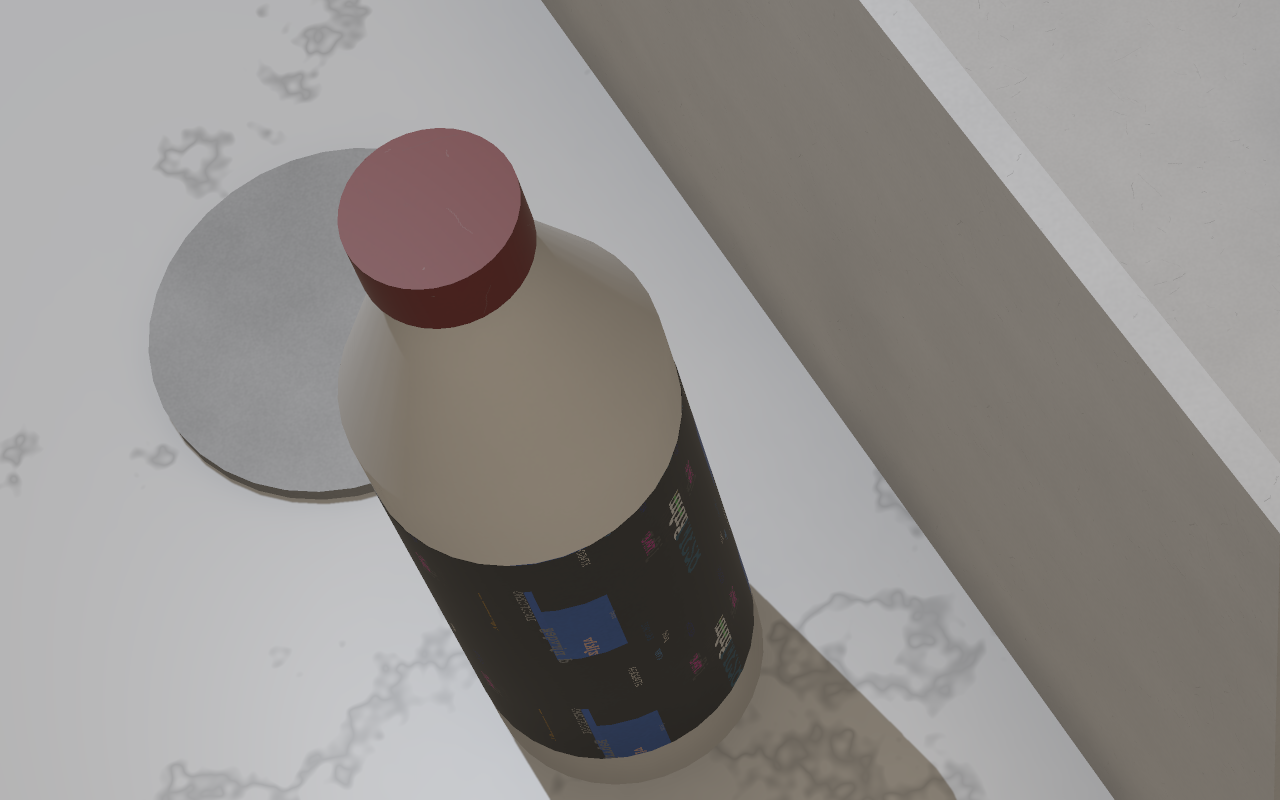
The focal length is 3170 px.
Operator: Given the point at (400, 555) and the point at (899, 278), return the one farther from the camera.
Robot: the point at (400, 555)
Operator: So how far away from us is the bottle seen at (542, 465) in this picture, in inches? No need to be exact.
Robot: 21 inches
Operator: How far away does the point at (924, 493) sit from the point where this was shot, in inches? No need to be exact.
Robot: 25 inches
Operator: I need to know: is the point at (1138, 272) over 16 inches from the camera? Answer yes or no.
Robot: yes
Operator: Compute the norm of the vector from the bottle seen at (542, 465) to the point at (924, 493). Answer in inches. No need to be exact.
Robot: 5 inches
